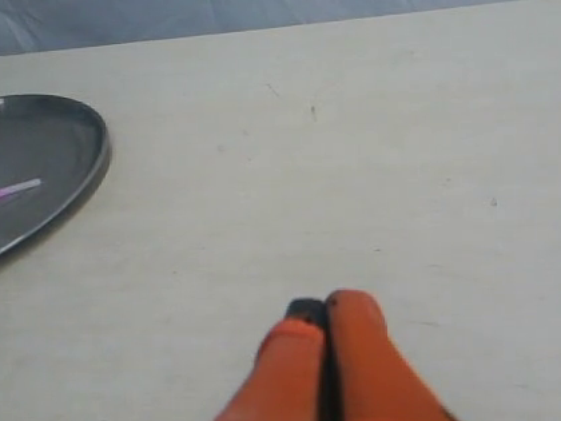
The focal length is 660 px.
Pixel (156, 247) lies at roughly 41.8 centimetres from the camera.
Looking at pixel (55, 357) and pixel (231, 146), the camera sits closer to pixel (55, 357).
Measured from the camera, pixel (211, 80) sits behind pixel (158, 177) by 10.8 centimetres.
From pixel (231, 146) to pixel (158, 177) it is 5.9 centimetres.
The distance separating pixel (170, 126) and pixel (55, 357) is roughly 23.0 centimetres.
